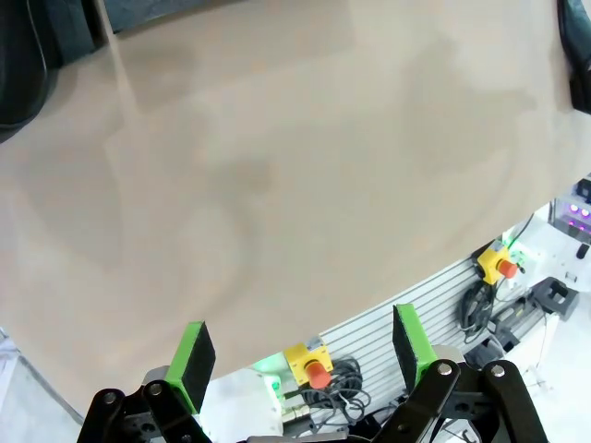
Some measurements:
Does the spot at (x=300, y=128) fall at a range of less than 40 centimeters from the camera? Yes
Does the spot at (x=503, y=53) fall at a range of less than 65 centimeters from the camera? Yes
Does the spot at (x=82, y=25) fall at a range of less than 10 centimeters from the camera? No
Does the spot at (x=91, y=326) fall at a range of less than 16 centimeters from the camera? No
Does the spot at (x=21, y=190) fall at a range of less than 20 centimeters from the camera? No
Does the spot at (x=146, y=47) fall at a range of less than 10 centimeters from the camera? No
